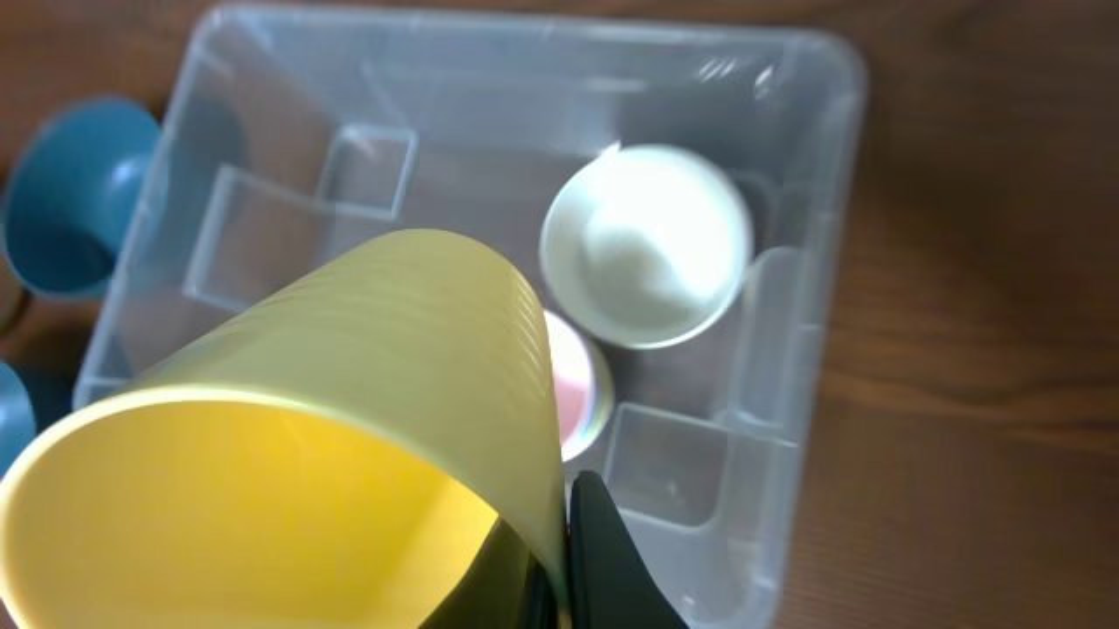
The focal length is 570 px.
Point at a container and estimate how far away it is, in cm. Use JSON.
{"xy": [368, 123], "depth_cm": 46.2}
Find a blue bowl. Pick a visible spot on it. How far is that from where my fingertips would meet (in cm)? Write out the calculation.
Where the fingertips would meet: at (553, 520), depth ≈ 9.5 cm
Blue bowl: at (76, 182), depth ≈ 49.7 cm
Ahead = object depth − fingertip depth = 49.7 − 9.5 = 40.2 cm
Right of the fingertips ≈ -42.3 cm
Down from the fingertips ≈ -15.0 cm
Straight-line distance = √(ahead² + right² + down²) = √(40.2² + (-42.3)² + (-15.0)²) = 60.3 cm
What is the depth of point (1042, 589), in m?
0.313
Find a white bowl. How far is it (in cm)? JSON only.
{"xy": [647, 238], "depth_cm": 36.8}
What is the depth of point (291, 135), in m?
0.424
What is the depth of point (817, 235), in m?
0.249
